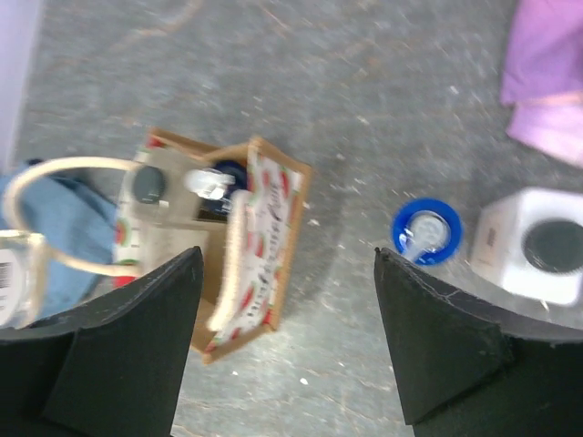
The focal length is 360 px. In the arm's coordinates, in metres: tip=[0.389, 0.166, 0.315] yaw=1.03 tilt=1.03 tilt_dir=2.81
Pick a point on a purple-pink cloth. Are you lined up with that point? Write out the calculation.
Purple-pink cloth: at (543, 72)
Spot straight below the gripper: (371, 258)
Error right in the picture ≈ 0.182 m
Error up in the picture ≈ 0.189 m
Picture right, in the arm's axes = (cos(yaw), sin(yaw)) = (cos(1.03), sin(1.03)) = (0.515, 0.857)
Picture up, in the arm's axes = (-sin(yaw), cos(yaw)) = (-0.857, 0.515)
Move = error right × picture right + error up × picture up = 0.182 × (0.515, 0.857) + 0.189 × (-0.857, 0.515) = (-0.068, 0.253) m
Target = tip + move = (0.389, 0.166) + (-0.068, 0.253) = (0.321, 0.419) m
Distance to move = √((-0.068)² + 0.253²) = 0.262 m
Lined up (within 0.02 m)? 0.262 ≥ 0.02, so no
